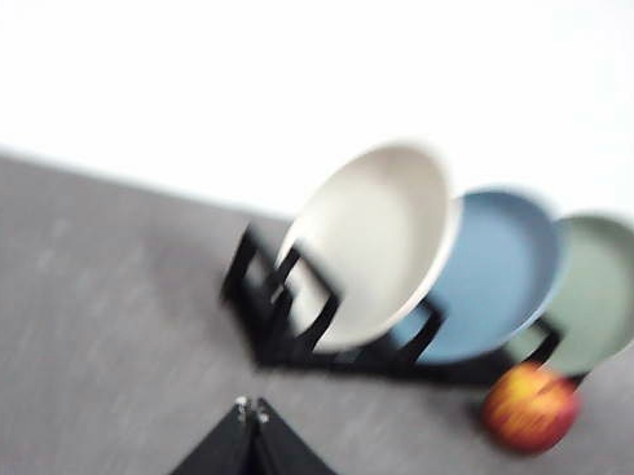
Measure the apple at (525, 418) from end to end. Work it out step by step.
Actual size: about 7.7 cm
Edges: (511, 447), (549, 371)
Apparent size = sqrt((549 - 511)^2 + (447 - 371)^2) = 85 px
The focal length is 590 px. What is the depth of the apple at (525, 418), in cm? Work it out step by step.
Distance = focal length * actual size / apparent size = 590 * 7.7 / 85 = 53.4 cm
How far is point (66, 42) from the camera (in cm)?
68.3
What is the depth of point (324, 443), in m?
0.445
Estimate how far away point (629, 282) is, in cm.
63.6
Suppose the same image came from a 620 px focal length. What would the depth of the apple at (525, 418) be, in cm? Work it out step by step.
Distance = focal length * actual size / apparent size = 620 * 7.7 / 85 = 56.2 cm
